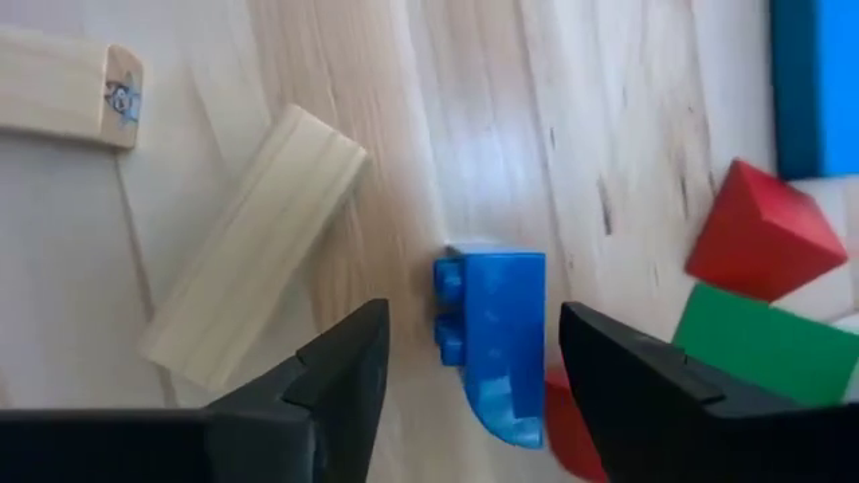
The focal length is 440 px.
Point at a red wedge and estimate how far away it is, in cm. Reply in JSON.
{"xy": [767, 230], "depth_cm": 12.0}
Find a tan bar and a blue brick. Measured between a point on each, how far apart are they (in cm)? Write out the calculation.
Tan bar: pixel (248, 242), depth: about 11.2 cm
Blue brick: pixel (494, 338), depth: about 9.7 cm
Difference across the image: about 6.5 cm
Depth difference = 11.2 - 9.7 = 1.5 cm
Distance = sqrt(difference across the image^2 + depth difference^2) = sqrt(6.5^2 + 1.5^2) = 6.7 cm
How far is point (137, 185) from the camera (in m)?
0.122
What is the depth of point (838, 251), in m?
0.120
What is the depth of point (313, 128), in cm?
11.1
